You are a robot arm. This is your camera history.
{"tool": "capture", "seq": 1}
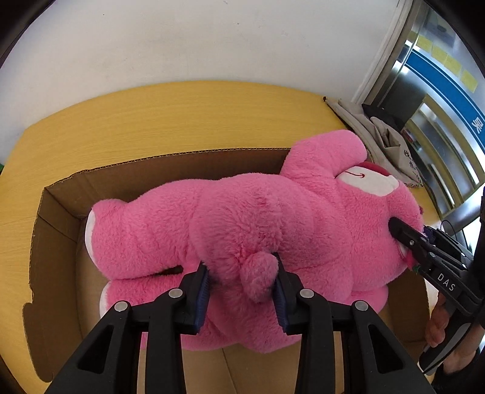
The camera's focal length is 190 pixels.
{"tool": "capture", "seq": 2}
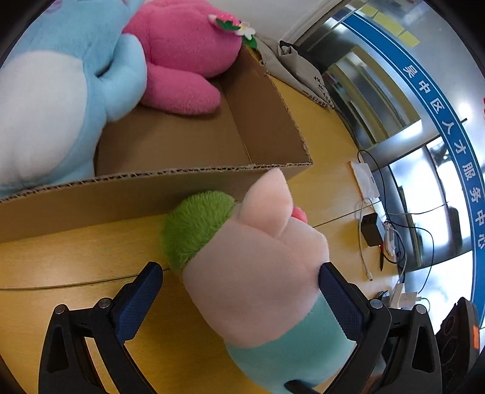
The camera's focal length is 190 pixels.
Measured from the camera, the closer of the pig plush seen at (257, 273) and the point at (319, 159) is the pig plush seen at (257, 273).
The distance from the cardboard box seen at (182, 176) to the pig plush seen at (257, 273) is 6.3 centimetres.
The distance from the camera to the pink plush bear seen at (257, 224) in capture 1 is 10.8 centimetres.
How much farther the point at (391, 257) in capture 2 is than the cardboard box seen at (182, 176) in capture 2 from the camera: 33.8 centimetres.
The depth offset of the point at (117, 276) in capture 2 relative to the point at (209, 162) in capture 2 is -7.3 centimetres.
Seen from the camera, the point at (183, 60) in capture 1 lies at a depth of 36.4 centimetres.
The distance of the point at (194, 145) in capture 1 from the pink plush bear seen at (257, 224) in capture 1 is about 23.1 centimetres.
